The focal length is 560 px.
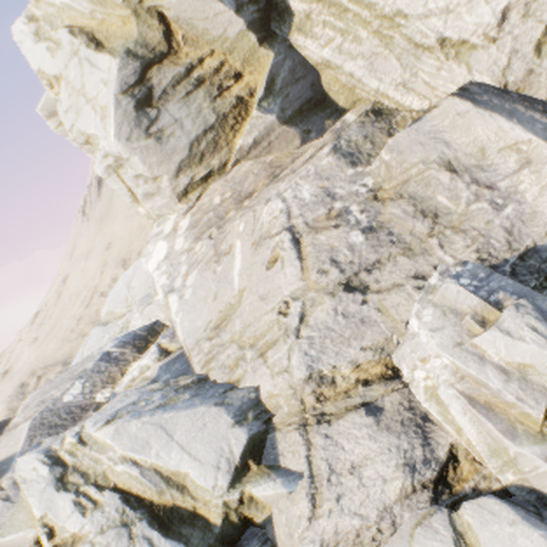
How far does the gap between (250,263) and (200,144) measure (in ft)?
16.5

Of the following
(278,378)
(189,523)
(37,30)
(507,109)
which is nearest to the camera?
(189,523)

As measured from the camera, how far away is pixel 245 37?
50.4ft

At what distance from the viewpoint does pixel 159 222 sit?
18.1 m

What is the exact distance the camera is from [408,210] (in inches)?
468

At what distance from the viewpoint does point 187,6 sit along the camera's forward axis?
1527 cm

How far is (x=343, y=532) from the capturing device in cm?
836

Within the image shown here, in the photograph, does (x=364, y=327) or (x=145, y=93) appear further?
(x=145, y=93)

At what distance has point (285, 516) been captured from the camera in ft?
29.5

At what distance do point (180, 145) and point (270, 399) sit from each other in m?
8.76

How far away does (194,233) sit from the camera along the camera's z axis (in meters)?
16.3

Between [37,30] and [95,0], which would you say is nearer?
[95,0]

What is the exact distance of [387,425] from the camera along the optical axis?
30.0 feet

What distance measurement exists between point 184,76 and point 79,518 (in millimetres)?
11533

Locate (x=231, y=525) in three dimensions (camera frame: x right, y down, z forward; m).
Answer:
(-0.68, 4.38, 9.62)

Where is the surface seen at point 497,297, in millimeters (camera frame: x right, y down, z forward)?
(3531, 386, 8315)

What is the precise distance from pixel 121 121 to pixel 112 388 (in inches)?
282

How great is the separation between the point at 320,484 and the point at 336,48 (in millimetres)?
10785

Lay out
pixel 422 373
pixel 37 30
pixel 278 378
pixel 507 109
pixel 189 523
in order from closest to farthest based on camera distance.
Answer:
1. pixel 422 373
2. pixel 189 523
3. pixel 278 378
4. pixel 507 109
5. pixel 37 30

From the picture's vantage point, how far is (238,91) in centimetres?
1665

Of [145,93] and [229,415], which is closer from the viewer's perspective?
[229,415]

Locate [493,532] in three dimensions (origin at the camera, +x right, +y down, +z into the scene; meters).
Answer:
(3.00, 3.55, 6.97)

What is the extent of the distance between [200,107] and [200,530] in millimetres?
11432
